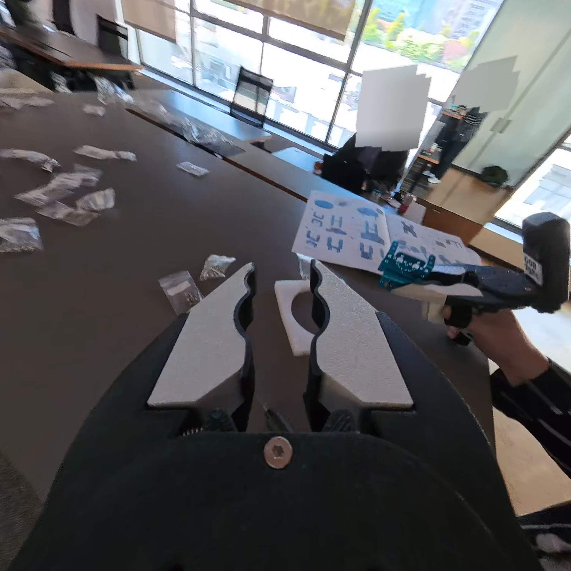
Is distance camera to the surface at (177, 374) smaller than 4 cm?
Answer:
No
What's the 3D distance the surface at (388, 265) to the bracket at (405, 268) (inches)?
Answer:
0.9 in
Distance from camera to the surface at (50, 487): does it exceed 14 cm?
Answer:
Yes
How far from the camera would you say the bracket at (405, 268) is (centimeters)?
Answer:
32.4 cm
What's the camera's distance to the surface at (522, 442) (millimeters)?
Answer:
1417 mm
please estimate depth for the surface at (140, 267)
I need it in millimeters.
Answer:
332 mm
